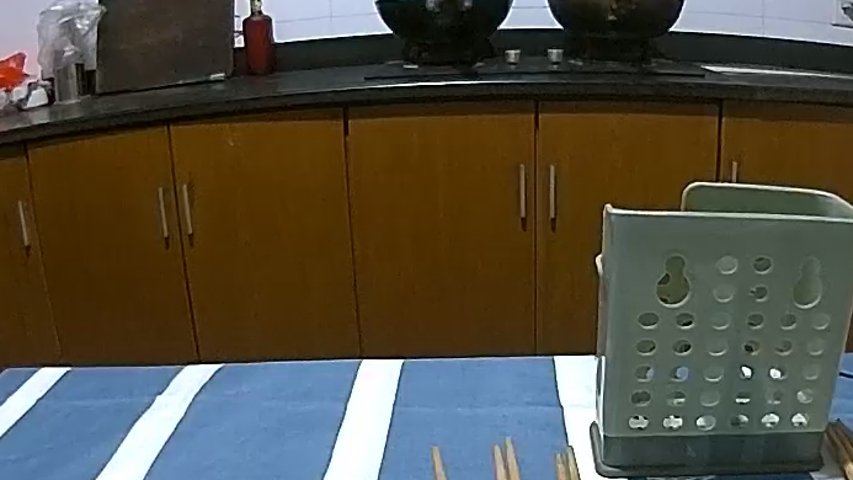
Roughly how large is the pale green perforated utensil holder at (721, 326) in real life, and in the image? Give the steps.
Real size ≈ 15.6 cm
Edges: (725, 474), (737, 185)
Size in the image = √((737 - 725)² + (474 - 185)²) = 289 px
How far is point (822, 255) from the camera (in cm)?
33.9
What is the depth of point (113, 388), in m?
0.49
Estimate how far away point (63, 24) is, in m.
1.74
